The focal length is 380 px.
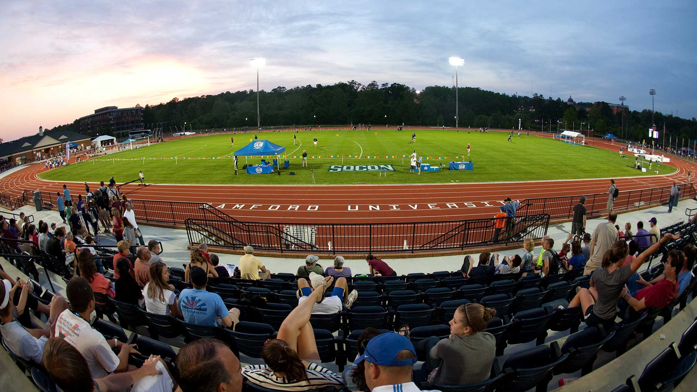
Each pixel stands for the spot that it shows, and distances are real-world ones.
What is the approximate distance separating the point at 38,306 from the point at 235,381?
541cm

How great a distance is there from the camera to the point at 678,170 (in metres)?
42.8

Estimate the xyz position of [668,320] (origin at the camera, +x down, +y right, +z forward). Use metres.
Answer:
(1.92, 4.92, 5.80)

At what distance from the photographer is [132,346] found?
4297 mm

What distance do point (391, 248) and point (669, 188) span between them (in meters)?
24.9

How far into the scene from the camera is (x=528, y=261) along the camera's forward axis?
891cm

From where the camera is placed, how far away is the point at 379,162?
4066cm

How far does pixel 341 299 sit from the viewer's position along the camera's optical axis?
623cm

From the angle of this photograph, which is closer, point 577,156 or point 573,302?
point 573,302

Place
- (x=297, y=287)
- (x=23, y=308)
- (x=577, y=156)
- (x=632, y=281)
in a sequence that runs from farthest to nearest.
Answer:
1. (x=577, y=156)
2. (x=297, y=287)
3. (x=632, y=281)
4. (x=23, y=308)

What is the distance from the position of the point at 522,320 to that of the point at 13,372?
6.02m

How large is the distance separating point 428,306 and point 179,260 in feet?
31.1

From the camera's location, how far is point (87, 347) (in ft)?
12.8

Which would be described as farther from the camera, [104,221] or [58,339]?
[104,221]

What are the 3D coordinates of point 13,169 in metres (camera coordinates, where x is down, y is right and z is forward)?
(-3.86, -49.22, 55.28)

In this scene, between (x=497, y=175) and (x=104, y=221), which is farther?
(x=497, y=175)

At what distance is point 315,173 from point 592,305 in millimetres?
30039

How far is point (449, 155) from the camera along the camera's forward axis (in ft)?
149

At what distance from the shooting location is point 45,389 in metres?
3.34

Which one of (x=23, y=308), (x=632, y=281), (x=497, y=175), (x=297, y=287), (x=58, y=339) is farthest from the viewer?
(x=497, y=175)

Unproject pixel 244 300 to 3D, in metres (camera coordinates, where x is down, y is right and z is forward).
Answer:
(1.81, -1.80, 6.51)

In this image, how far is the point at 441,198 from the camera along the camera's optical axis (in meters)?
25.6

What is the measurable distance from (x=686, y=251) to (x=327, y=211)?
18260mm
